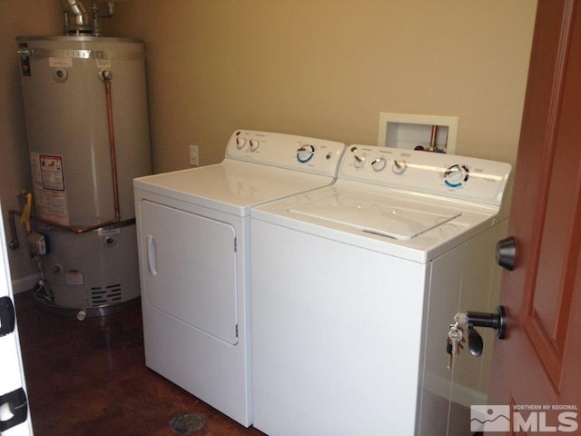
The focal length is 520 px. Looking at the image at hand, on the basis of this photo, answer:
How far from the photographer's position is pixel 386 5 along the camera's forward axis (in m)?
2.07

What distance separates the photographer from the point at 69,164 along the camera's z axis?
108 inches

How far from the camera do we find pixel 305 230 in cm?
168

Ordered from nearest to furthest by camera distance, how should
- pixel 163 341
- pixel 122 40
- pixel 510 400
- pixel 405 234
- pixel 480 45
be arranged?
pixel 510 400 → pixel 405 234 → pixel 480 45 → pixel 163 341 → pixel 122 40

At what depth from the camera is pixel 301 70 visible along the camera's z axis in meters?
2.40

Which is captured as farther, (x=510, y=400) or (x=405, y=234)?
(x=405, y=234)

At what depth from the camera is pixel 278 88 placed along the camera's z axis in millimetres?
2508

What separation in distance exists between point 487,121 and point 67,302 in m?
2.40

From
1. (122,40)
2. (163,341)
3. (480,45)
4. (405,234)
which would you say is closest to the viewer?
(405,234)

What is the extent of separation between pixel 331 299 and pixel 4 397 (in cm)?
105

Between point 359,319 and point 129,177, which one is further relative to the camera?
point 129,177

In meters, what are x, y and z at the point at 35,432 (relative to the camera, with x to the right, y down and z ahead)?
(-0.99, 0.83, 2.02)

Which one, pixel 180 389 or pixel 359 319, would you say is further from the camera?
pixel 180 389

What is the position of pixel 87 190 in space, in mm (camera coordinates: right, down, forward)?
(-1086, -148, 2795)

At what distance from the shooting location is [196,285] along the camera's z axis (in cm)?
206

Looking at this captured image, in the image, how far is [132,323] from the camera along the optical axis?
2.89 metres

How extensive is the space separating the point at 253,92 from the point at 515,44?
4.10ft

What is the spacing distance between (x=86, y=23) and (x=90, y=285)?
144 centimetres

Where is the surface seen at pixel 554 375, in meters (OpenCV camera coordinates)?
(0.38, 0.23, 0.76)

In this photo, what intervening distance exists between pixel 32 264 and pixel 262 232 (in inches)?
82.0

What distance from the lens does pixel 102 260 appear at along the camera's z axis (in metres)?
2.92

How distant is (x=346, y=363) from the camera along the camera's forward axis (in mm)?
1675

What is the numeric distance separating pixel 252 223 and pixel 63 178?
145 cm
